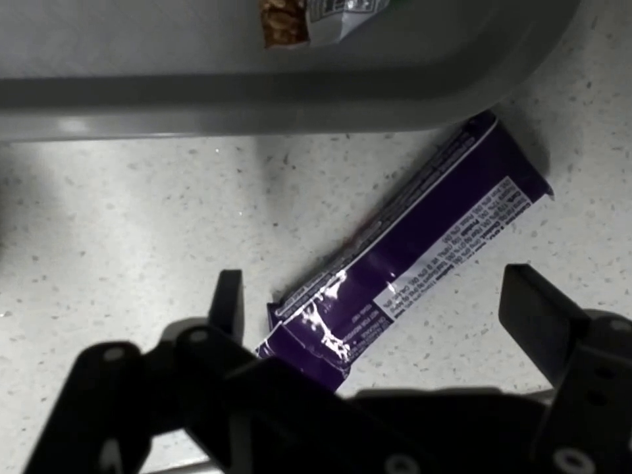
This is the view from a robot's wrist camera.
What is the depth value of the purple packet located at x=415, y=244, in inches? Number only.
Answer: 7.5
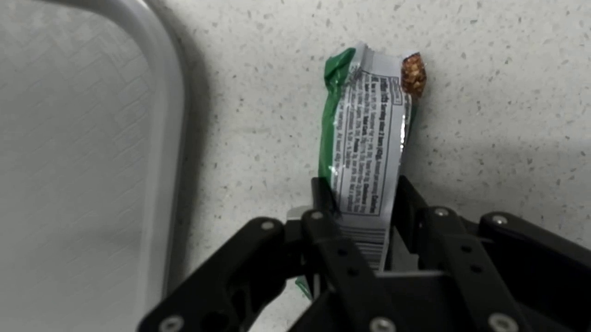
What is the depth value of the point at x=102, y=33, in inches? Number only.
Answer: 6.4
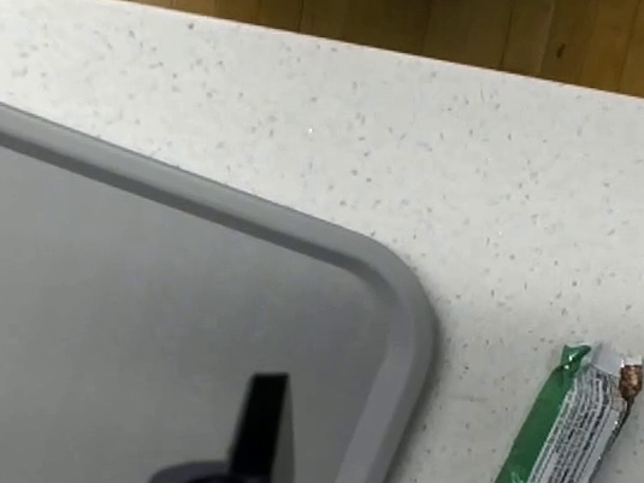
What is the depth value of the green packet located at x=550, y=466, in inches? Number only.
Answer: 16.5
